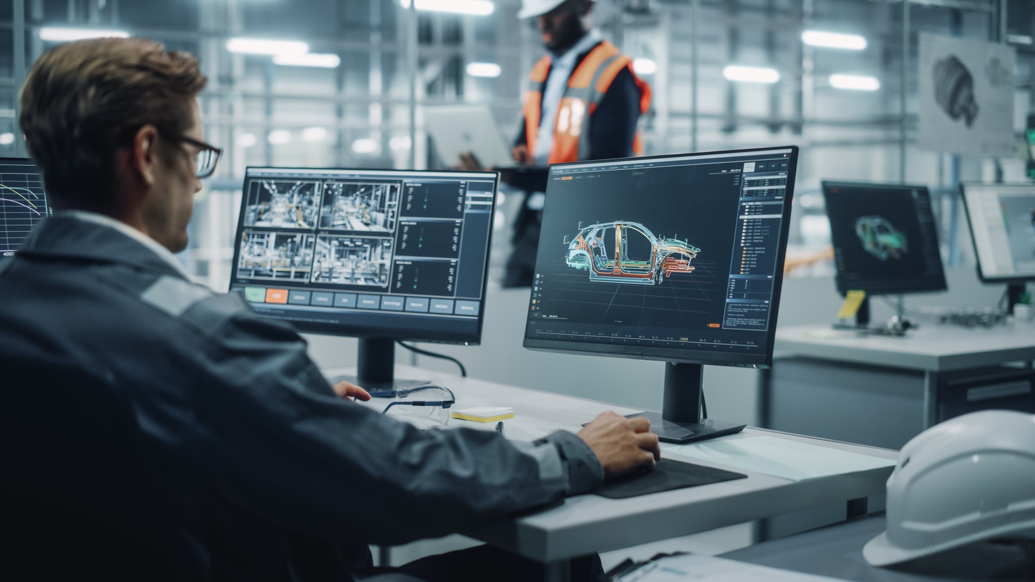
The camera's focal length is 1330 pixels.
[INFO] the second computer monitor located at [367, 255] width, estimated: 52 centimeters
[INFO] the man with blond hair located at [218, 375] physical width: 45 centimeters
[INFO] the cable on desk located at [436, 355] depth estimate: 291 centimeters
[INFO] width of the computer monitor located at [667, 268]: 55 centimeters
